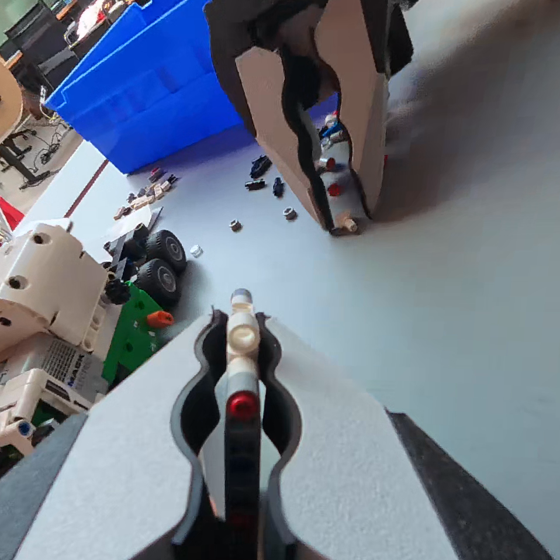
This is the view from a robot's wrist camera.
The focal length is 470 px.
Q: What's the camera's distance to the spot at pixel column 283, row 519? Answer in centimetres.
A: Roughly 6.7 centimeters from the viewpoint.
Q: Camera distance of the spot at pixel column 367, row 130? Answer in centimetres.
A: It's roughly 25.5 centimeters from the lens.
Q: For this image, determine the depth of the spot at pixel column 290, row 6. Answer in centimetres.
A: 26.9 centimeters from the camera.
